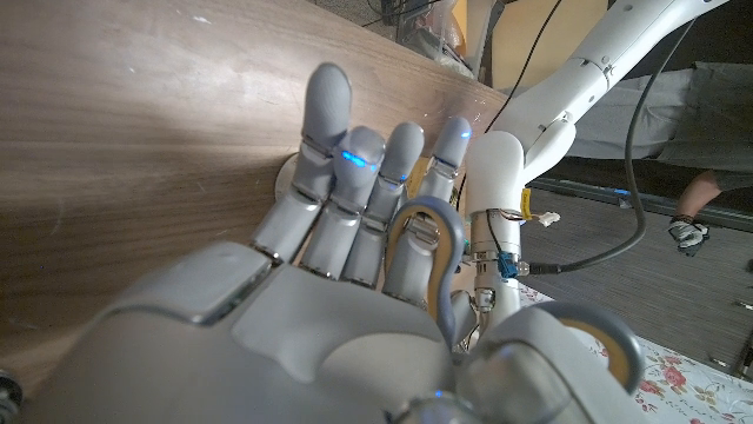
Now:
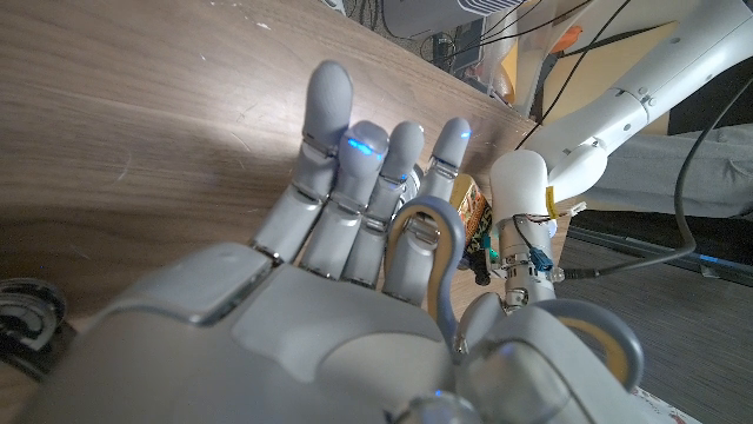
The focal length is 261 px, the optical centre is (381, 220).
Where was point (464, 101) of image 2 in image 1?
[426, 77]
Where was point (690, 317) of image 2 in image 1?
[610, 243]
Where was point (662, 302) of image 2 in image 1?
[591, 233]
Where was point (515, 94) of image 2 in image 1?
[466, 45]
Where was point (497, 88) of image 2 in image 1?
[448, 40]
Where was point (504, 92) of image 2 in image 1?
[455, 43]
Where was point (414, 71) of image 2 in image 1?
[376, 51]
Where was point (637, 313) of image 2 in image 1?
[571, 246]
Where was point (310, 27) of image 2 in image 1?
[257, 15]
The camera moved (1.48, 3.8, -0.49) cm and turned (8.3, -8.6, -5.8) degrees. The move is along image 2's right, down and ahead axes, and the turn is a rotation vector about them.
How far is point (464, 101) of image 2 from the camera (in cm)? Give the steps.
Same point in image 1: (426, 77)
Lens distortion: small, but non-square pixels can throw off triangulation
Depth by eye ≈ 37.8 cm
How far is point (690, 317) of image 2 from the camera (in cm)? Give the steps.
Same point in image 1: (610, 243)
Lens distortion: small, but non-square pixels can throw off triangulation
Depth by eye ≈ 139.0 cm
